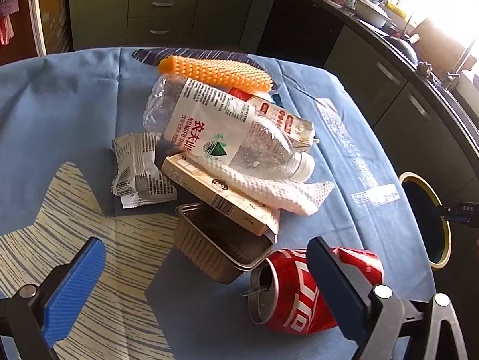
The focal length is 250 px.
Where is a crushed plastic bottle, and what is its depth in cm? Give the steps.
Location: (206, 121)
Opposite edges: (219, 160), (245, 102)
Size in pixels = sqrt((245 - 219)**2 + (160 - 102)**2) = 64 px
Actual size ~ 6.0 cm
Distance from the camera = focal length * actual size / size in pixels = 250 * 6.0 / 64 = 23.4 cm
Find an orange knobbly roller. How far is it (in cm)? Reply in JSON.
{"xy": [219, 73], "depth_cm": 27.7}
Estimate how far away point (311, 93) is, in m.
0.38
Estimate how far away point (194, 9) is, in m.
1.43
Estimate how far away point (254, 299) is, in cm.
18.0
